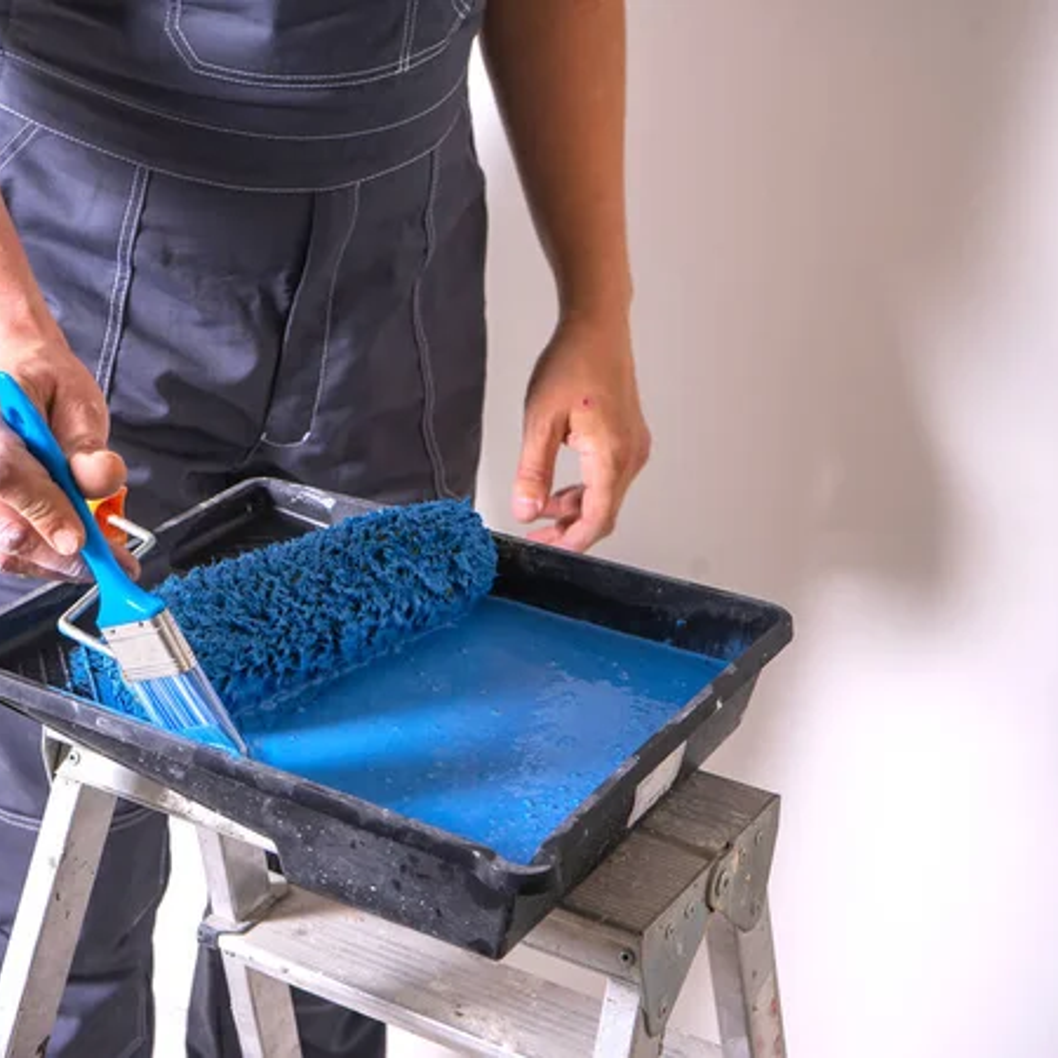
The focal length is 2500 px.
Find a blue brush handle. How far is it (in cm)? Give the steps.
Location: (95, 544)
Opposite edges: (1, 372), (137, 619)
Size in the image = sqrt((137 - 1)**2 + (619 - 372)**2) = 282 px
Actual size ~ 13.0 cm
Depth = focal length * actual size / size in the image = 2500 * 13.0 / 282 = 115.2 cm
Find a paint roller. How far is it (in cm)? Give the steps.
Location: (318, 605)
Opposite edges: (74, 690), (492, 539)
Size in the image = sqrt((492 - 74)**2 + (690 - 539)**2) = 444 px
Actual size ~ 22.8 cm
Depth = focal length * actual size / size in the image = 2500 * 22.8 / 444 = 128.4 cm
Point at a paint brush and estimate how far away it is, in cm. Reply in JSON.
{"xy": [130, 603], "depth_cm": 115.5}
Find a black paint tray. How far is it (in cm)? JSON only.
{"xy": [335, 819], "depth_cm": 110.3}
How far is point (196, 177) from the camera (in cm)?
142.8
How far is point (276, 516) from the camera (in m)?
1.427
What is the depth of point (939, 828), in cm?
179.0
